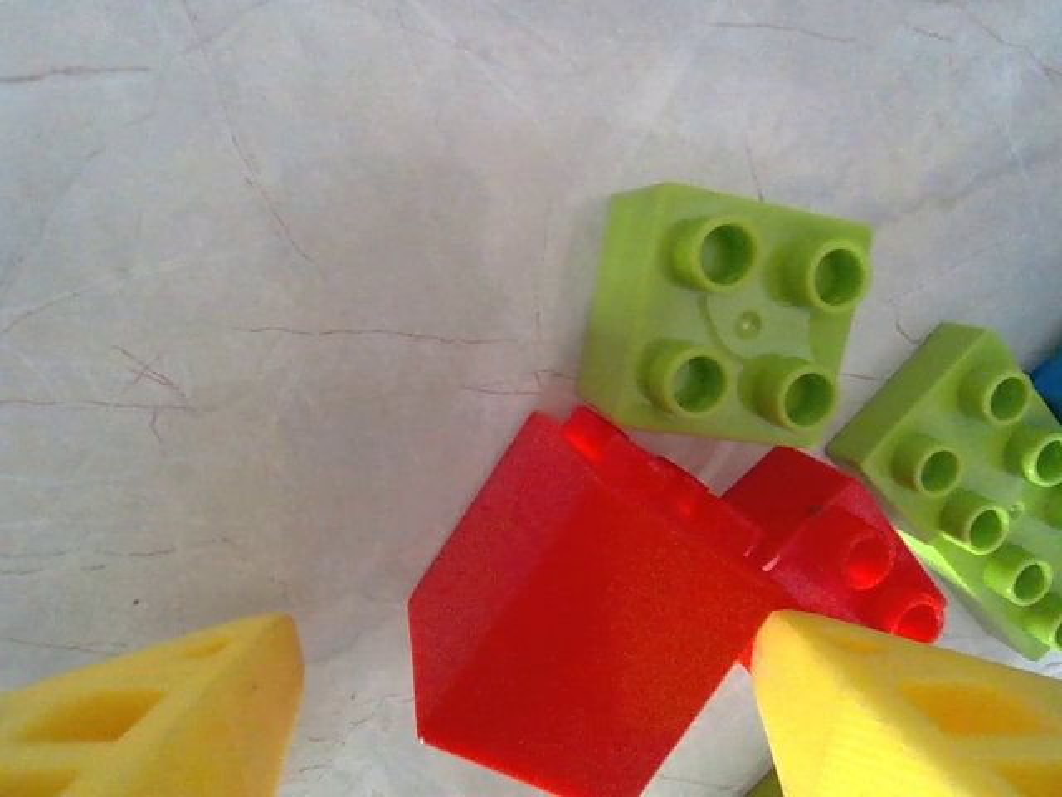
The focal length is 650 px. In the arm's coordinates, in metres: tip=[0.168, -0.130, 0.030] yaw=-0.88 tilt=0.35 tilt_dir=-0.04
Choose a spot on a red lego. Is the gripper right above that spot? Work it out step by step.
Red lego: at (581, 640)
Where the gripper would land: (527, 647)
Error right in the picture ≈ 0.004 m
Error up in the picture ≈ 0.007 m
Picture right, in the arm's axes = (cos(yaw), sin(yaw)) = (cos(-0.88), sin(-0.88)) = (0.637, -0.771)
Picture up, in the arm's axes = (-sin(yaw), cos(yaw)) = (0.771, 0.637)
Move = error right · picture right + error up · picture up = 0.004 · (0.637, -0.771) + 0.007 · (0.771, 0.637) = (0.008, 0.001) m
New position = tip + move = (0.168, -0.130) + (0.008, 0.001) = (0.176, -0.129) m
Distance to move = √(0.008² + 0.001²) = 0.008 m
Lined up (within 0.02 m)? 0.008 < 0.02, so yes
